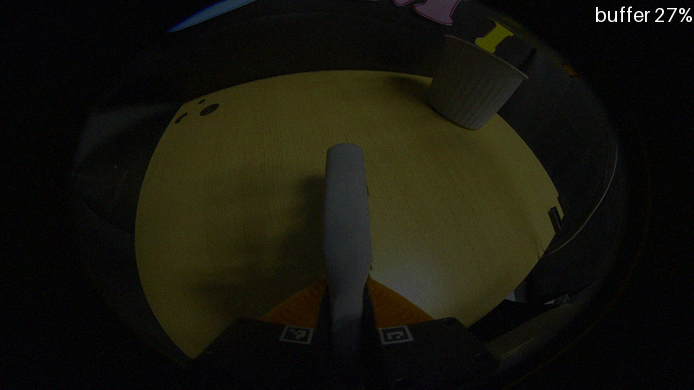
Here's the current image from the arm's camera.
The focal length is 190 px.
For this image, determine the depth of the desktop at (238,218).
It's about 0.203 m away.
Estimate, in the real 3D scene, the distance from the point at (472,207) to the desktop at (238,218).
It's about 0.344 m.
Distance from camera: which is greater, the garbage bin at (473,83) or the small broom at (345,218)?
The more distant is the garbage bin.
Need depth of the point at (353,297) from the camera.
0.096 m, roughly.
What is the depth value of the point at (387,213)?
Approximately 0.231 m.
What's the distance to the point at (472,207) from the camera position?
It's about 0.250 m away.
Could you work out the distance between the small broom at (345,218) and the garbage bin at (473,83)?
roughly 0.399 m
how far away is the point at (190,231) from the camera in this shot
It's roughly 0.181 m from the lens.
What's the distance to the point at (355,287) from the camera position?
It's roughly 0.099 m from the lens.
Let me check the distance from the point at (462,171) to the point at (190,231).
Around 0.448 m.
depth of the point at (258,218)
About 0.207 m.
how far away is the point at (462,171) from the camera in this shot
Looks like 0.285 m.
